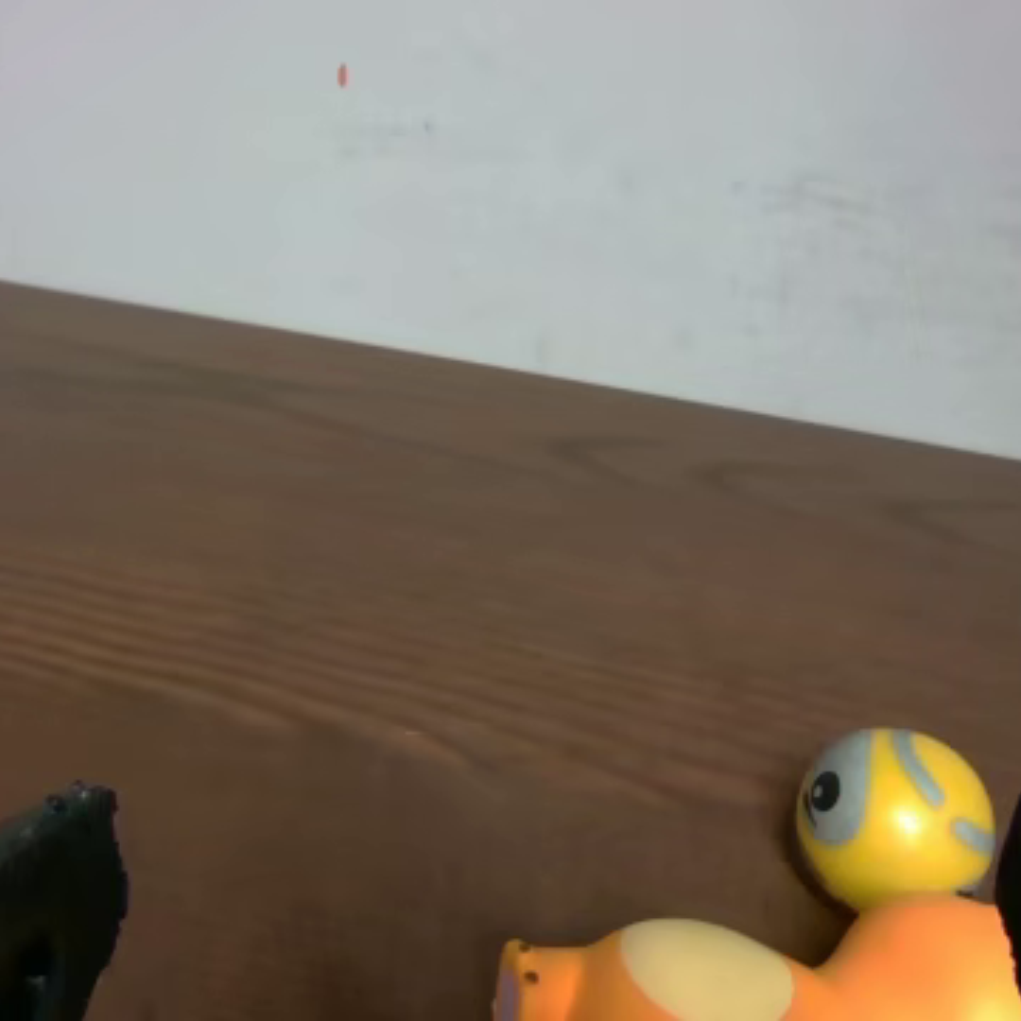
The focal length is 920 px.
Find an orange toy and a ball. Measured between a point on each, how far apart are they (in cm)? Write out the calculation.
Orange toy: at (923, 965), depth: about 21.3 cm
Ball: at (891, 806), depth: about 26.4 cm
Offset in the image plane: about 2.4 cm
Depth offset = 26.4 - 21.3 = 5.1 cm
Straight-line distance = sqrt(offset in the image plane^2 + depth offset^2) = sqrt(2.4^2 + 5.1^2) = 5.6 cm
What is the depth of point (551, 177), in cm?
55.7
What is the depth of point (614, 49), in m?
0.517
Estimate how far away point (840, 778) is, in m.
0.277
